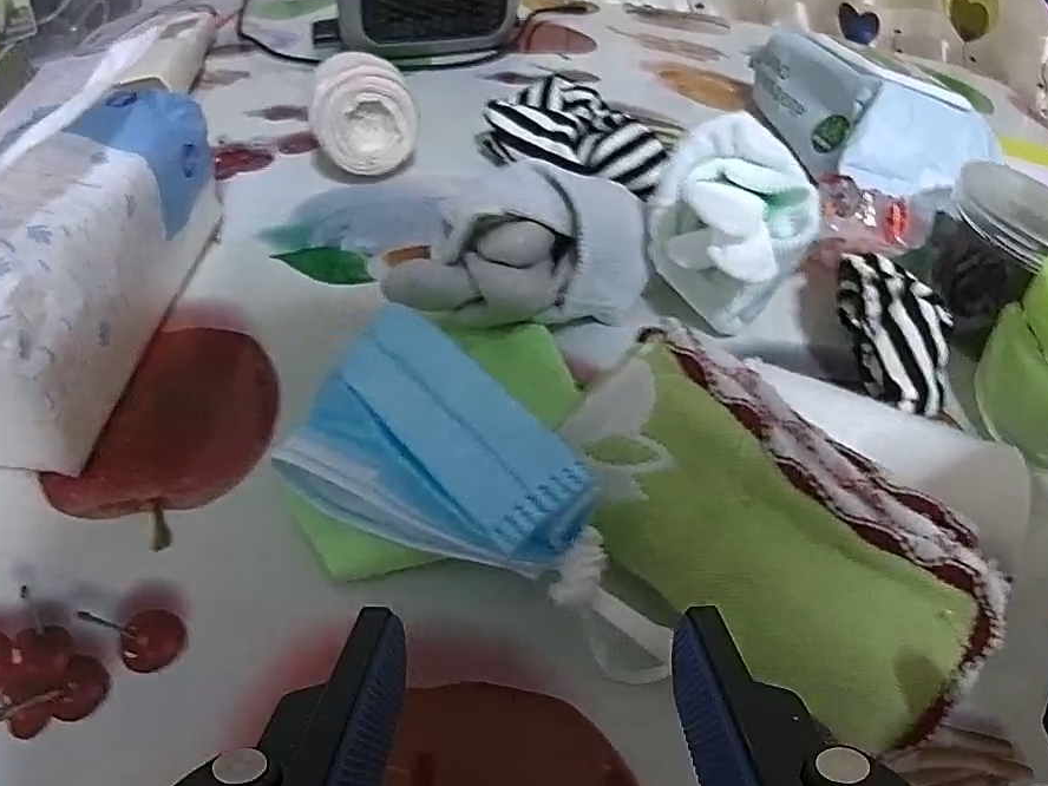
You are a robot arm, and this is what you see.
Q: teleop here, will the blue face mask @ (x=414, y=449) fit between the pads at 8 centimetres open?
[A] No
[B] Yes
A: [B]
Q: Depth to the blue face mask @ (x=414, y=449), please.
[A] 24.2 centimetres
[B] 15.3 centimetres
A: [B]
